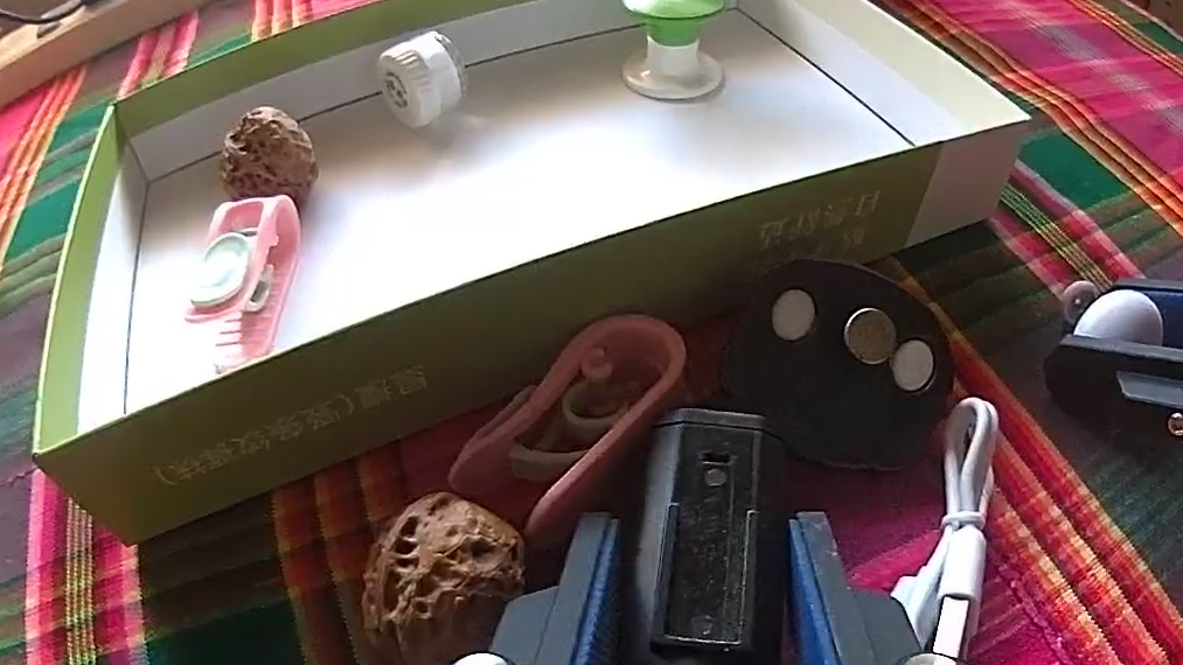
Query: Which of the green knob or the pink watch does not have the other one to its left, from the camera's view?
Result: the pink watch
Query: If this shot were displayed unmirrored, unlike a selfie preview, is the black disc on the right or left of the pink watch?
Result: right
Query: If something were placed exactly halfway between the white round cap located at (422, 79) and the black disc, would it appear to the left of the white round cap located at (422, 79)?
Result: no
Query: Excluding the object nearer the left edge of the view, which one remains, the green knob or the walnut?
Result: the green knob
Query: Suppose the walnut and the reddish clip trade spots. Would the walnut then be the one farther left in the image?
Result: no
